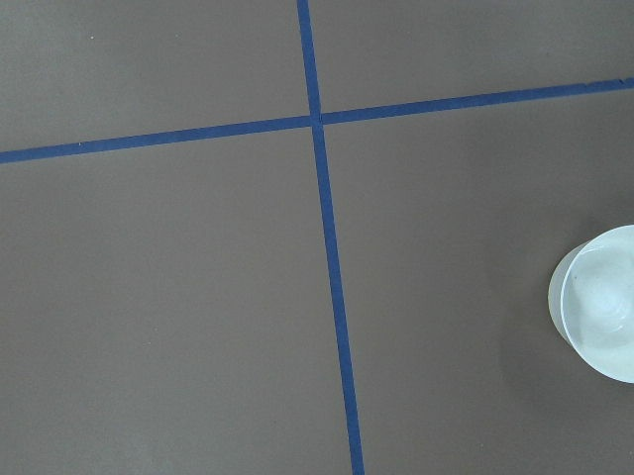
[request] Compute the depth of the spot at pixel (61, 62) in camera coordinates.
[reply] The spot at pixel (61, 62) sits about 407 millimetres away.
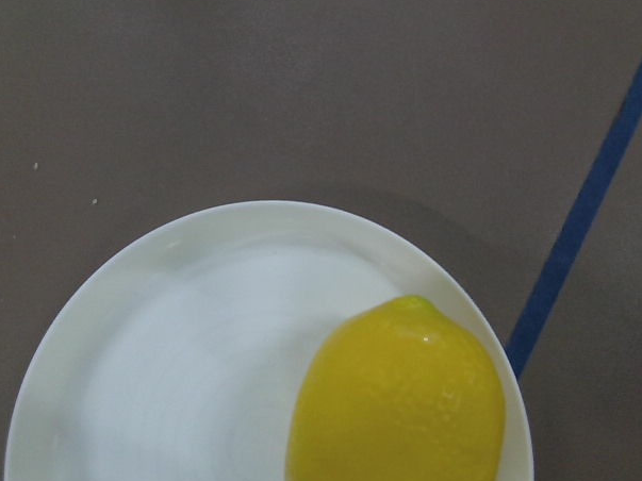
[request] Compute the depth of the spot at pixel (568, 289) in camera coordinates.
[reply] The spot at pixel (568, 289) sits about 201 millimetres away.
